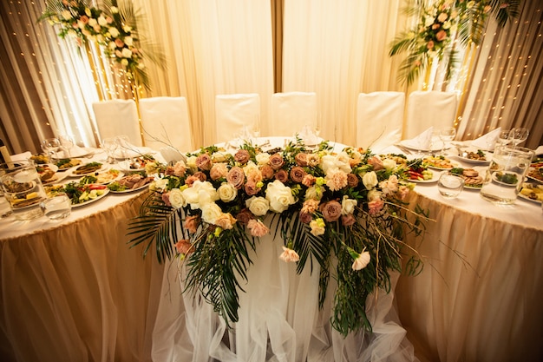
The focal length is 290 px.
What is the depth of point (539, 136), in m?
2.67
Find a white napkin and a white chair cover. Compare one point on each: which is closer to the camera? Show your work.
White napkin: pixel (420, 141), depth ≈ 167.6 cm
White chair cover: pixel (379, 119), depth ≈ 233.7 cm
Comparison: 167.6 < 233.7
Closer: white napkin
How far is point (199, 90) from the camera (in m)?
3.21
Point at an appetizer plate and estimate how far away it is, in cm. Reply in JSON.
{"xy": [131, 189], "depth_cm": 132.6}
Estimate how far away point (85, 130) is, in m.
2.89
